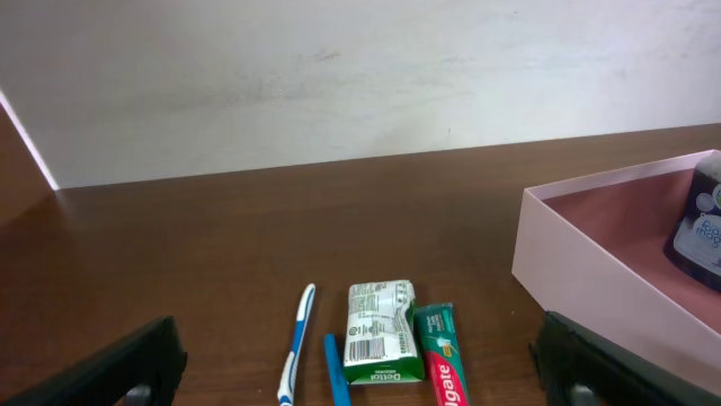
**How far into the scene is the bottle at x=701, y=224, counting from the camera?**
approx. 30 cm

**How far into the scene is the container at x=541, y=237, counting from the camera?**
approx. 29 cm

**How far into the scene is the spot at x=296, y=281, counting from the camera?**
approx. 37 cm

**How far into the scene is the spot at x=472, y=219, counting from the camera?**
approx. 44 cm

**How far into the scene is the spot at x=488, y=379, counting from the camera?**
approx. 26 cm

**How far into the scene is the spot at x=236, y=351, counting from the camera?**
approx. 30 cm

